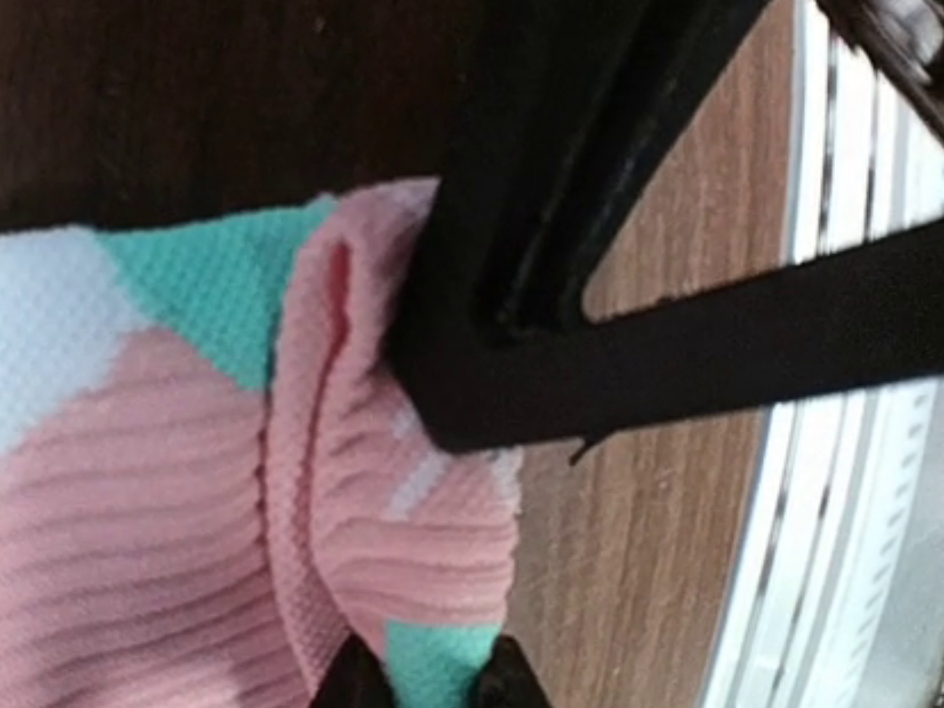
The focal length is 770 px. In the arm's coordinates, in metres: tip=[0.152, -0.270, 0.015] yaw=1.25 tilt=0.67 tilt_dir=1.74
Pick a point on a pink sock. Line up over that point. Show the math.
Pink sock: pixel (44, 512)
Going straight down, the gripper lands at: (380, 628)
Error right in the image ~ -0.044 m
Error up in the image ~ 0.033 m
Image right, in the arm's axes = (cos(yaw), sin(yaw)) = (cos(1.25), sin(1.25)) = (0.315, 0.949)
Image up, in the arm's axes = (-sin(yaw), cos(yaw)) = (-0.949, 0.315)
Move = error right * image right + error up * image up = -0.044 * (0.315, 0.949) + 0.033 * (-0.949, 0.315) = (-0.045, -0.031) m
New position = tip + move = (0.152, -0.270) + (-0.045, -0.031) = (0.107, -0.301) m
Length of the move = sqrt((-0.045)**2 + (-0.031)**2) = 0.055 m
Lined up already (within 0.02 m)? 0.055 >= 0.02, so no
